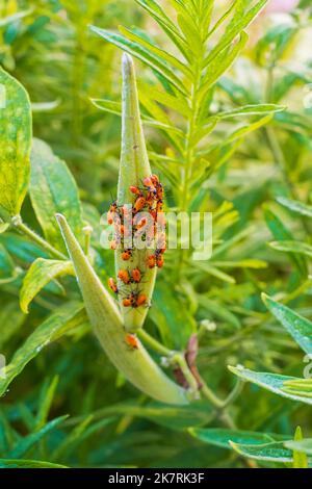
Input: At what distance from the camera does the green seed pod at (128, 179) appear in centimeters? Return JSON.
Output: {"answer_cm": 40.7}
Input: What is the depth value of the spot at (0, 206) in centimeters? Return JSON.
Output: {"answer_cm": 44.2}
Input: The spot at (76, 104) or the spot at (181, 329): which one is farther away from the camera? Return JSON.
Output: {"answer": "spot at (76, 104)"}
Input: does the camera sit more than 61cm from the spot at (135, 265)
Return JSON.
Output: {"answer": false}
